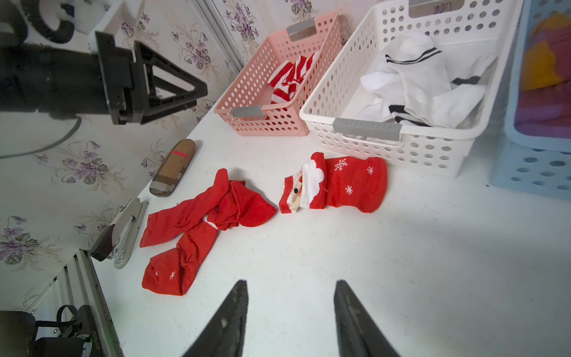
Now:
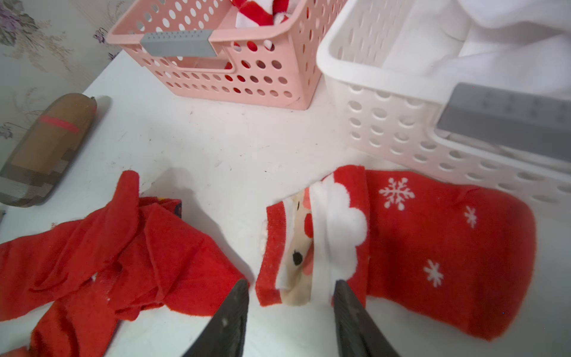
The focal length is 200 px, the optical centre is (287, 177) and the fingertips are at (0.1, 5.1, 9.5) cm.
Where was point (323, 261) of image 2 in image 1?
[306, 190]
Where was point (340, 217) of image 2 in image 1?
[312, 172]
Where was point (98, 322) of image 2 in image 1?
[207, 237]
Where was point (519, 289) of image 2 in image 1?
[381, 191]
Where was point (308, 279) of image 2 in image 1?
[299, 197]
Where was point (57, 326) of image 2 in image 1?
[188, 240]
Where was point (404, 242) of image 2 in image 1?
[339, 181]
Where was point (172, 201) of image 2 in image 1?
[241, 181]
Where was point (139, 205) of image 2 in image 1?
[228, 181]
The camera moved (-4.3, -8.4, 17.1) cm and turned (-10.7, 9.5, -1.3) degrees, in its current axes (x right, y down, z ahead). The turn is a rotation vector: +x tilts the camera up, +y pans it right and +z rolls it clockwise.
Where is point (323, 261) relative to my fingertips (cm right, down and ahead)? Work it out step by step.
Same point in image 1: (306, 190)
Lens distortion: small
Corrected for the turn = (306, 190) rotated by (10.7, -9.5, 1.3) degrees = (273, 152)
Shift in y = 152 - 261 = -109 px
Pixels from centre = 152 - 177 = -25 px
Depth = (focal length * move down - pixels from centre * move ahead) / shift = (200 * (-8.4) - (-25) * 17.1) / (-109) = (-1680 - (-427.5)) / (-109) = -1252.5 / (-109) = 11.5 cm
Right of the camera: about 2.1 cm
Down from the camera: about 4.5 cm
From the fingertips = (right, down, depth) - fingertips = (2.1, 4.5, 11.5) - (0.1, 5.1, 9.5) = (2.0, -0.6, 2.0) cm
If I closed now, would that point be between the fingertips? no
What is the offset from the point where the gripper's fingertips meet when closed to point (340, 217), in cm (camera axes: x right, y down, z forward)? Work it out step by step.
Same point in image 1: (312, 172)
Lens distortion: small
Corrected for the turn = (312, 172) rotated by (10.7, -9.5, 1.3) degrees = (279, 134)
Shift in y = 134 - 217 = -83 px
Pixels from centre = 134 - 177 = -43 px
Depth = (focal length * move down - pixels from centre * move ahead) / shift = (200 * (-8.4) - (-43) * 17.1) / (-83) = (-1680 - (-735.3)) / (-83) = -944.7 / (-83) = 11.4 cm
Right of the camera: about 3.0 cm
Down from the camera: about 2.1 cm
From the fingertips = (right, down, depth) - fingertips = (3.0, 2.1, 11.4) - (0.1, 5.1, 9.5) = (2.9, -3.0, 1.9) cm
If I closed now, would that point be between the fingertips? no
